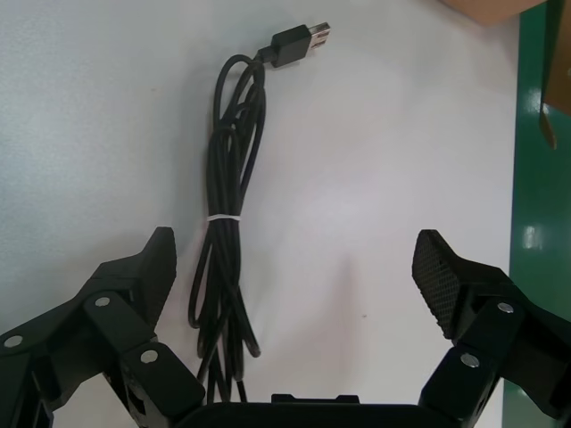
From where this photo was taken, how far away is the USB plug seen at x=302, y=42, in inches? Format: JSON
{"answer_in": 7.1}

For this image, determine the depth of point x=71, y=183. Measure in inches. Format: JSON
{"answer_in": 6.3}

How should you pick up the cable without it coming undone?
I should grip the bundle gently around its middle, near the tie, and lift it slowly.

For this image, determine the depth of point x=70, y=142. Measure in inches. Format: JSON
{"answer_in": 6.3}

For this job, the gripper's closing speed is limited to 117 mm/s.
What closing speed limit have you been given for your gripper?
My gripper's closing speed is limited to 117 mm/s.

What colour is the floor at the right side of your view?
The floor there is green.

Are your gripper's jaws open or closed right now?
Open

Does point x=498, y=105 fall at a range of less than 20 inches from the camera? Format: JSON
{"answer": true}

